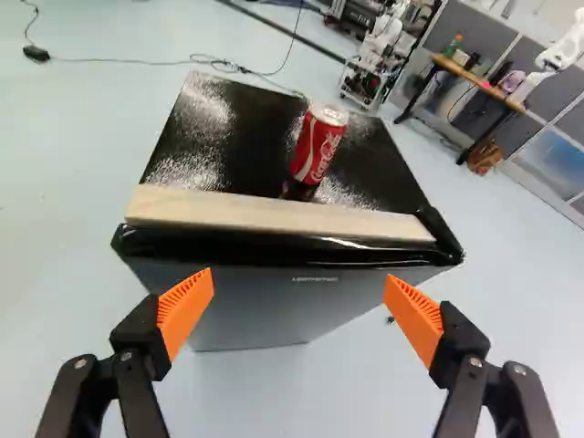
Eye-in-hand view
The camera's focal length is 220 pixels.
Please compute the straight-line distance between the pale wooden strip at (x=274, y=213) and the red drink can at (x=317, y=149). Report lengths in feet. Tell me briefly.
approx 0.3 ft
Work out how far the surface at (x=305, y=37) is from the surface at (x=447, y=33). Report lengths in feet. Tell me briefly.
About 7.5 ft apart.
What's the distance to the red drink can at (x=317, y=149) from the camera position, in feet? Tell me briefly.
Roughly 1.0 ft from the viewpoint.
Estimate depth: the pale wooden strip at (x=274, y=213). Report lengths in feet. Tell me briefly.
1.0 ft or so.
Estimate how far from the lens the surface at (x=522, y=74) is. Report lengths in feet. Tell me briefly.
Somewhere near 6.8 ft.
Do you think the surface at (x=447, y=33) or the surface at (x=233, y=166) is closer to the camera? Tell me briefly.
The surface at (x=233, y=166) is nearer the lens.
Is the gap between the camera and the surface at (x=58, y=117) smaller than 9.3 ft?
Yes
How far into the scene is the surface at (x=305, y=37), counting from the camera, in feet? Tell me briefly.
Maybe 12.0 ft.
